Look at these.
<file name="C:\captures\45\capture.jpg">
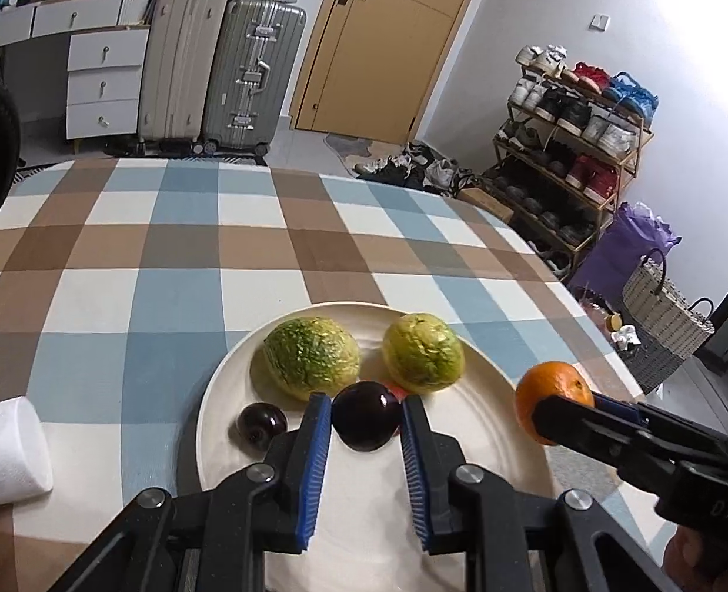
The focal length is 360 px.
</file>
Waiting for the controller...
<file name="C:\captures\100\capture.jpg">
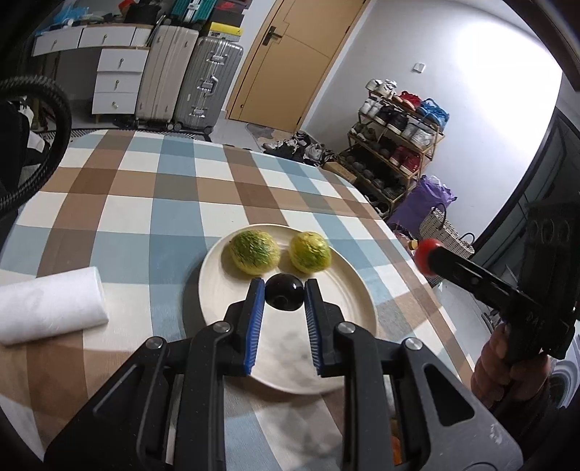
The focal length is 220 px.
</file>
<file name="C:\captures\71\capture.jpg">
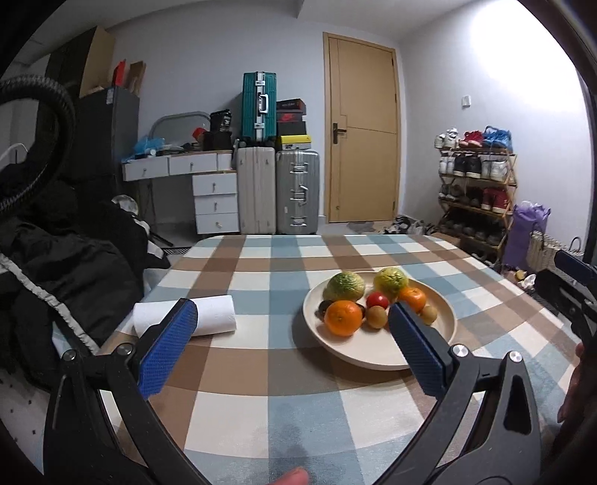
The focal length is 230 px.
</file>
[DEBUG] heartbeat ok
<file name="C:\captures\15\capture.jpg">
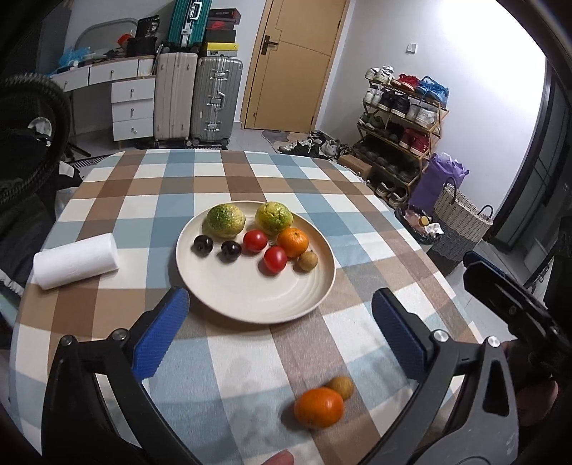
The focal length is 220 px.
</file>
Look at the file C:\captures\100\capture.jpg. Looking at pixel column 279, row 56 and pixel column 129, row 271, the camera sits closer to pixel column 129, row 271.
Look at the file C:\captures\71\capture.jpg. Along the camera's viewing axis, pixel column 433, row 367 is 6.5 centimetres out.
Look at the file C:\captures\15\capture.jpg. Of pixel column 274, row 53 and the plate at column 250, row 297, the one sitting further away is pixel column 274, row 53.
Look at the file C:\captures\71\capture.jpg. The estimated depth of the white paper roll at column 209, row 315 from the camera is 26.2 centimetres.
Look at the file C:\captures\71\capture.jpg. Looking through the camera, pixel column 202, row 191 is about 184.1 centimetres away.
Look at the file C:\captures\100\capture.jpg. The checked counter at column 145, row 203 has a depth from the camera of 26.8 centimetres.
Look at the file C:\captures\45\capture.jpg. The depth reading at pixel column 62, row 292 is 21.1 centimetres.
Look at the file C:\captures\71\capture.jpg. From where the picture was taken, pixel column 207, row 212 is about 190.4 centimetres away.
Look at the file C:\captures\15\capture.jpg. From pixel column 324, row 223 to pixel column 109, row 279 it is 38.1 centimetres.
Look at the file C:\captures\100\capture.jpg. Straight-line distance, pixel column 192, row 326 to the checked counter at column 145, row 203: 18.7 centimetres.
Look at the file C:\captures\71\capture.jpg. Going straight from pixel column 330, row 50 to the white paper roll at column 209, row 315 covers 285.2 centimetres.
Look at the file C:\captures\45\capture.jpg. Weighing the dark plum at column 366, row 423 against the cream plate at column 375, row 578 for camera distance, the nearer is the dark plum.
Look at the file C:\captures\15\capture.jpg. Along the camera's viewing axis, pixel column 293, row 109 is 241.9 centimetres out.
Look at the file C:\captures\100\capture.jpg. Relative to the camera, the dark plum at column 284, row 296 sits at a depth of 11.7 centimetres.
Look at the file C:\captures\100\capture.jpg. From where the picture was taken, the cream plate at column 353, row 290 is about 29.3 centimetres away.
